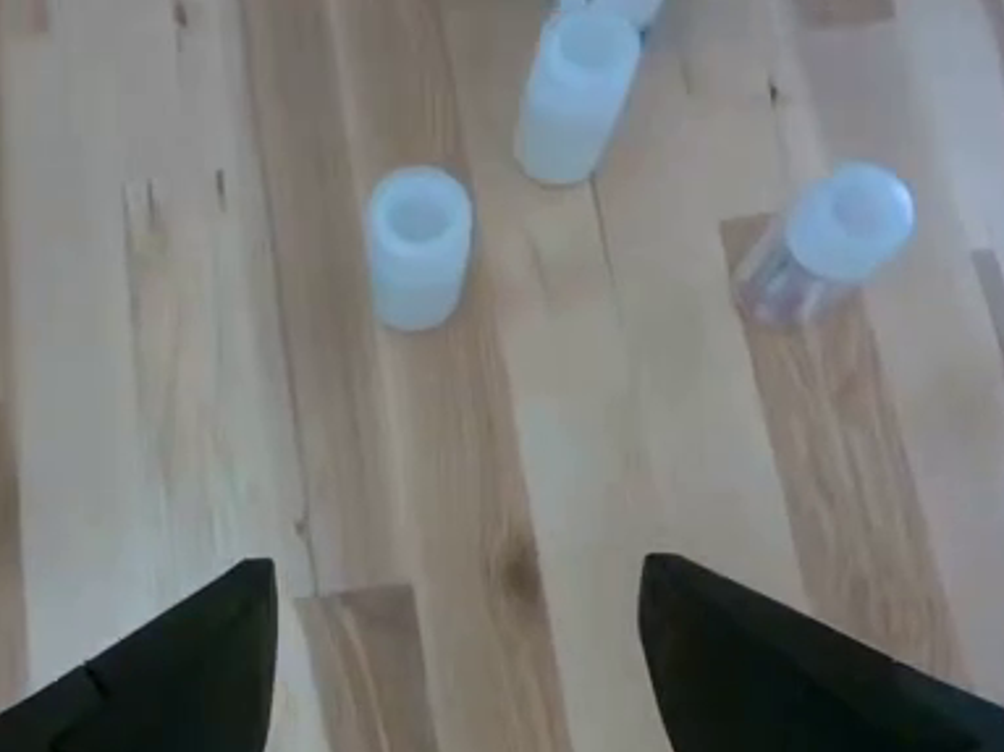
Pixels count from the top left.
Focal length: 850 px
width of the white labelled bottle seen at (840, 231) = 33 millimeters
the white labelled bottle seen at (840, 231) span = 65 millimeters
